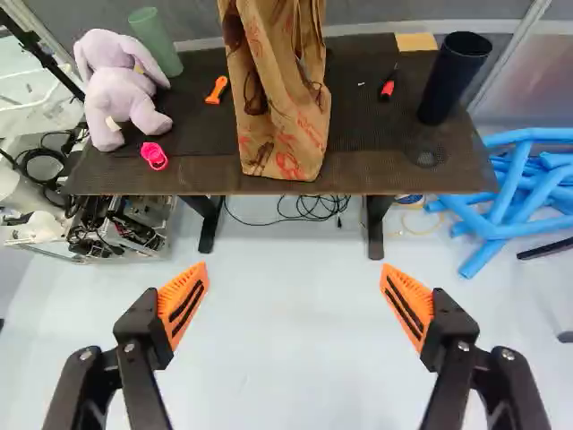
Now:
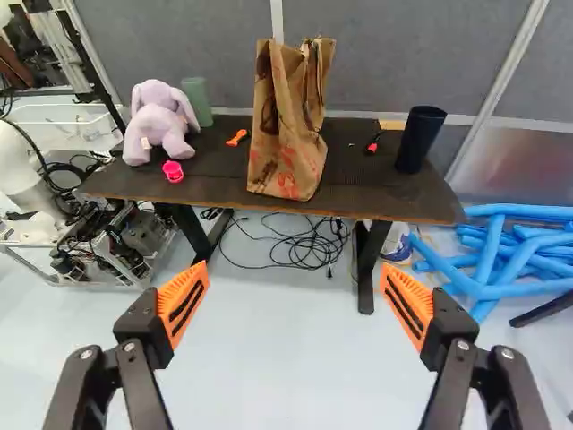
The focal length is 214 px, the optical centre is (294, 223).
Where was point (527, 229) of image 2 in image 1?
[554, 157]
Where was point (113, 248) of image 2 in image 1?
[121, 231]
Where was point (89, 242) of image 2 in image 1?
[96, 232]
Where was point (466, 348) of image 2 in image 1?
on the gripper
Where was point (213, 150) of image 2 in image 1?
[192, 113]
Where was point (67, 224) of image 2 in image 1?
[67, 216]
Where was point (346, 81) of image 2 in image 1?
out of view
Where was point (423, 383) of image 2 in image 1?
hidden
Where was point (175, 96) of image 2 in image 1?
[126, 48]
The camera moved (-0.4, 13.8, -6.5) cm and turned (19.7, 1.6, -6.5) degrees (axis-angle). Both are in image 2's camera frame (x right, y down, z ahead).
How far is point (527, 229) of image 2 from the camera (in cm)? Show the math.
Same point in image 1: (554, 157)
Lens distortion: too large to triangulate
Depth: about 107.1 cm
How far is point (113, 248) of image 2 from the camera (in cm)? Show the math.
Same point in image 1: (121, 231)
Lens distortion: small
Without the rotation = (121, 231) rotated by (-19.7, -1.6, 6.5) degrees = (96, 287)
Shift in y = 287 - 248 = 39 px
Pixels from centre = 287 - 223 = 64 px
Depth = (focal length * move down - pixels from centre * move ahead) / shift = (214 * 13.8 - 64 * (-6.5)) / 39 = (2953.2 - (-416)) / 39 = 3369.2 / 39 = 86.4 cm
